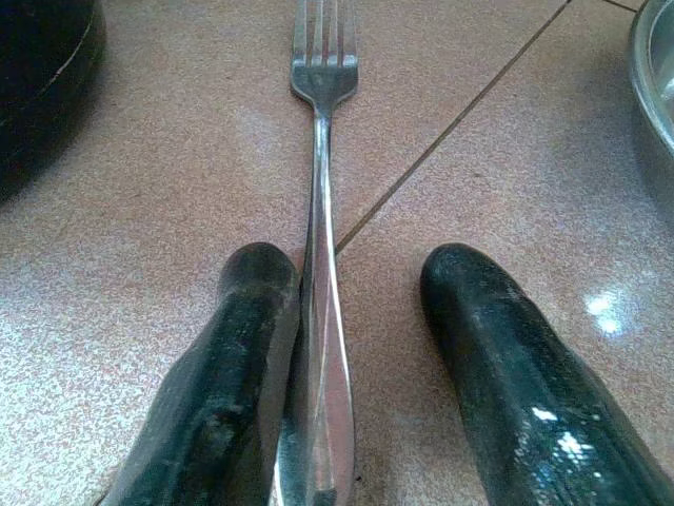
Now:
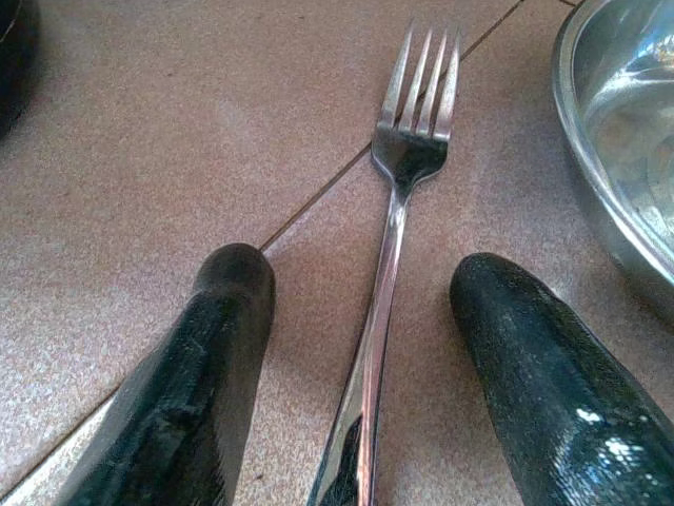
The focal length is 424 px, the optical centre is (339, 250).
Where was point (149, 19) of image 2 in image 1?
[202, 24]
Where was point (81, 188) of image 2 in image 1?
[151, 189]
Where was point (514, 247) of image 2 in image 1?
[590, 244]
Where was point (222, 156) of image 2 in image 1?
[289, 157]
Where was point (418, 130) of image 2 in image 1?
moved
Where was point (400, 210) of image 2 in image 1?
moved
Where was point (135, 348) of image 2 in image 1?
hidden
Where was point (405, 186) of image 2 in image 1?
moved
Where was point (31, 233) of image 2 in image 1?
[105, 234]
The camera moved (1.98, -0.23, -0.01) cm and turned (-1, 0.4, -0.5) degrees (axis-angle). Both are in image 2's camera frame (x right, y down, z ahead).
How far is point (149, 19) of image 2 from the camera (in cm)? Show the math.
In image 1: (202, 24)
Lens distortion: small
Without the rotation = (202, 24) rotated by (1, -0.4, 0.5) degrees = (199, 13)
Disparity in x = 199 - 149 = 50 px
Pixels from centre = 199 - 339 = -140 px
Depth = (focal length × move right - pixels from centre × move ahead) / disparity = (424 × 1.98 - (-140) × (-0.01)) / 50 = (839.52 - 1.4) / 50 = 838.12 / 50 = 16.8 cm
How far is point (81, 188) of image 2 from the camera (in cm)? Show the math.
In image 1: (151, 189)
Lens distortion: small
Without the rotation = (151, 189) rotated by (1, -0.4, 0.5) degrees = (148, 180)
Disparity in x = 148 - 81 = 67 px
Pixels from centre = 148 - 339 = -191 px
Depth = (focal length × move right - pixels from centre × move ahead) / disparity = (424 × 1.98 - (-191) × (-0.01)) / 67 = (839.52 - 1.91) / 67 = 837.61 / 67 = 12.5 cm
